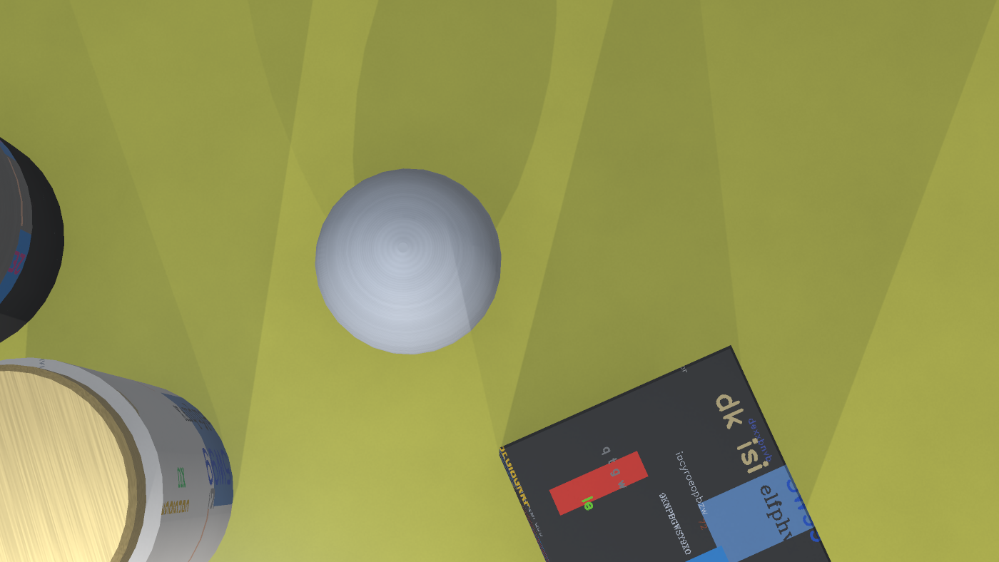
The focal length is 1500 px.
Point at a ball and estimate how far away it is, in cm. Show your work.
Location: (408, 261)
Edge pixels: (393, 170), (423, 352)
Size in the image = sqrt((423 - 393)^2 + (352 - 170)^2) = 184 px
Physical size ≈ 6.4 cm
Distance from the camera = focal length * physical size / size in the image = 1500 * 6.4 / 184 = 52.2 cm
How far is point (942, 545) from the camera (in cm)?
56.1
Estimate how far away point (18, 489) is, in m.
0.421
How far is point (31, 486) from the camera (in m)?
0.421
